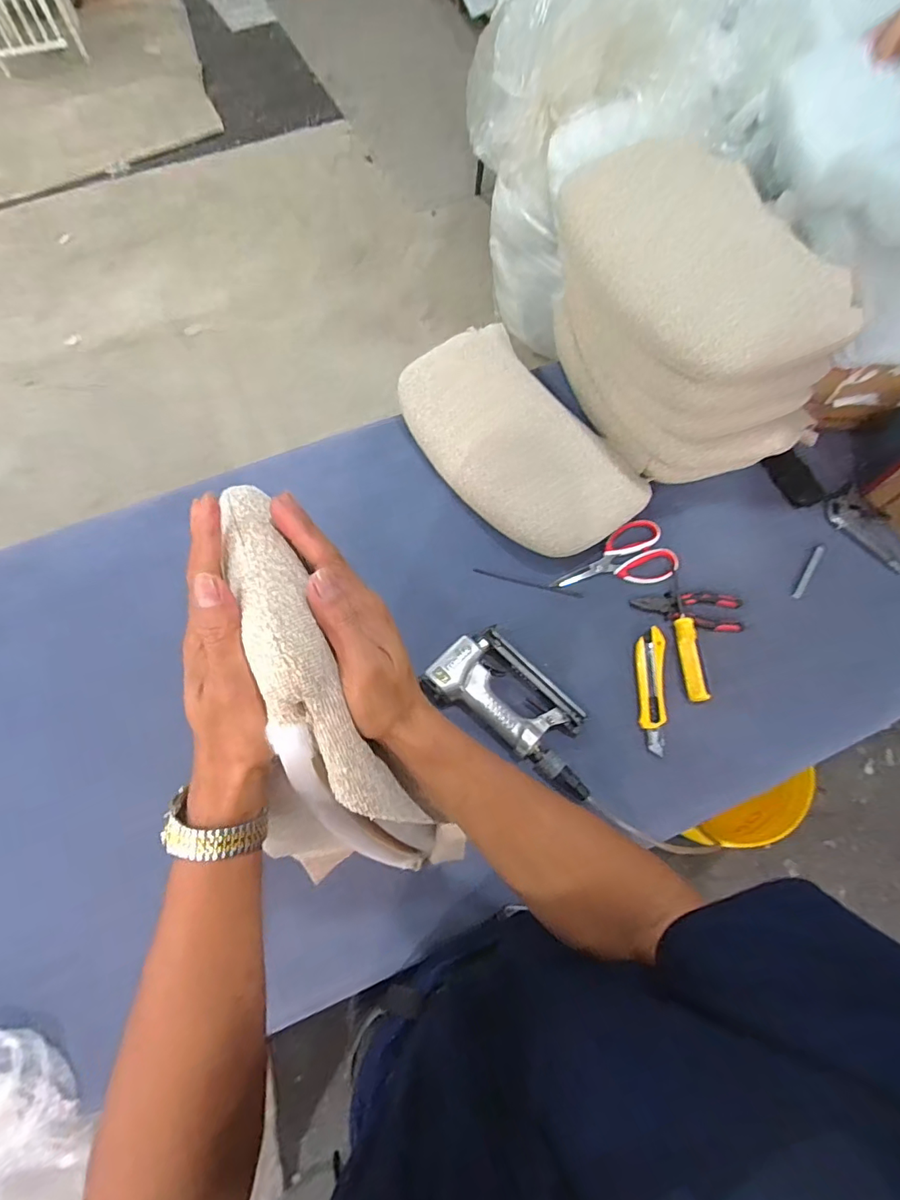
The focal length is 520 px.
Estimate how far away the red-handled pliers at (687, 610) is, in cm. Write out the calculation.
Edges: (629, 603), (737, 614)
True span across the line of sight ~ 15.4 cm
Span in pixels = sqrt((737 - 629)**2 + (614 - 603)**2) = 109 px
Depth = focal length * true span / span in pixels = 520 * 15.4 / 109 = 73.5 cm
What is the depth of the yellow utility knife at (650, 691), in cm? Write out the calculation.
Edges: (655, 625), (656, 756)
True span across the line of sight ~ 17.7 cm
Span in pixels = sqrt((656 - 655)**2 + (756 - 625)**2) = 131 px
Depth = focal length * true span / span in pixels = 520 * 17.7 / 131 = 70.3 cm
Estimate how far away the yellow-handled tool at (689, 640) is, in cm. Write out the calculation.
Edges: (679, 591), (699, 703)
True span across the line of sight ~ 15.6 cm
Span in pixels = sqrt((699 - 679)**2 + (703 - 591)**2) = 114 px
Depth = focal length * true span / span in pixels = 520 * 15.6 / 114 = 71.2 cm
